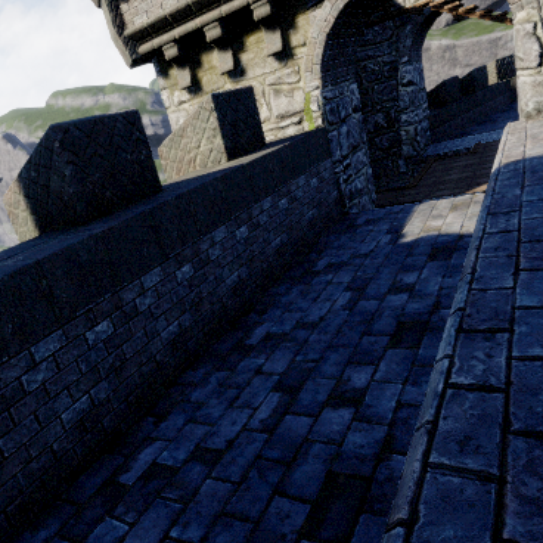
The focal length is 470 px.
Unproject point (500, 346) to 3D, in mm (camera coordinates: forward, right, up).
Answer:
(2185, 949, -324)

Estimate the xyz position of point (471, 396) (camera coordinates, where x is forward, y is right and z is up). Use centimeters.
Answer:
(190, 73, -47)

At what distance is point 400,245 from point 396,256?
1.41ft

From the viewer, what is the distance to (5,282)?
120 inches

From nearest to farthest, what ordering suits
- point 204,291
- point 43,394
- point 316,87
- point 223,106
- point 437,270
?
point 43,394 < point 204,291 < point 437,270 < point 223,106 < point 316,87

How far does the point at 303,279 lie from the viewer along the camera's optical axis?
21.8 ft

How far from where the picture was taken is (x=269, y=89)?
915 cm

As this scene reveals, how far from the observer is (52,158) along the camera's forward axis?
14.4 ft

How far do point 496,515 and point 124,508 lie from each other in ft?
8.32

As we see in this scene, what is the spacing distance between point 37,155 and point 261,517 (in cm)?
385

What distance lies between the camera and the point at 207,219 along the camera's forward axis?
210 inches

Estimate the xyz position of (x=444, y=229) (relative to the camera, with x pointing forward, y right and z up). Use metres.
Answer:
(7.22, 2.37, 0.57)

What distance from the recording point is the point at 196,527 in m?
2.81

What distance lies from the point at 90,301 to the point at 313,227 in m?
4.94

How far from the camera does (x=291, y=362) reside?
15.0 ft

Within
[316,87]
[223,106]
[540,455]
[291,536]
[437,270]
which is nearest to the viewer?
[540,455]

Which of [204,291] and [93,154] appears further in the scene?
[204,291]

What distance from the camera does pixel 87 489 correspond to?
10.8 feet

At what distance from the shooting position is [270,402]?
13.0 ft

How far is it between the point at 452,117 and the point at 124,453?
1855 centimetres

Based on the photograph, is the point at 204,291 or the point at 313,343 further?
the point at 204,291

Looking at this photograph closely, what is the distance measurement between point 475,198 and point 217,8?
5510 mm

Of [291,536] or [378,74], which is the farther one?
[378,74]
